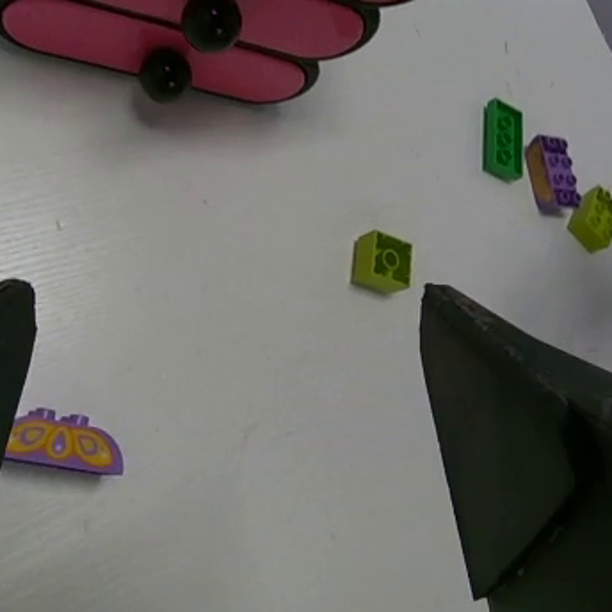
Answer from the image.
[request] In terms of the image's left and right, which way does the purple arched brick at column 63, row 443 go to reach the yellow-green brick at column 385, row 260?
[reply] right
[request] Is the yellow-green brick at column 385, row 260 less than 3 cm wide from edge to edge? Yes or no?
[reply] no
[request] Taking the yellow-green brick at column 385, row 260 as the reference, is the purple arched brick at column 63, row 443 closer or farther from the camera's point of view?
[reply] closer
